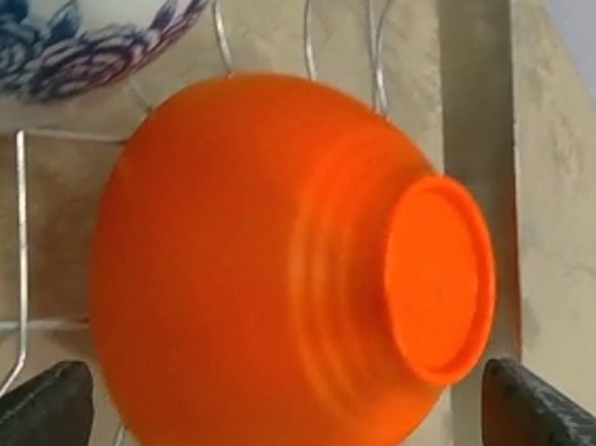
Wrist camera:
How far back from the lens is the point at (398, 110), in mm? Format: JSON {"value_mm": 371}
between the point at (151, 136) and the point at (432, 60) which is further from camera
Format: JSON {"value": "point at (432, 60)"}
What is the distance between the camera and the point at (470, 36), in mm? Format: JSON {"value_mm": 299}
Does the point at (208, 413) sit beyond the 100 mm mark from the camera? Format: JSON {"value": true}
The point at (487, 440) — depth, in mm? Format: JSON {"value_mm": 139}
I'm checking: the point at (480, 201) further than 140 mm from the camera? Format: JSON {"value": true}
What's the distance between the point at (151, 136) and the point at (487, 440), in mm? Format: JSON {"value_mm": 100}
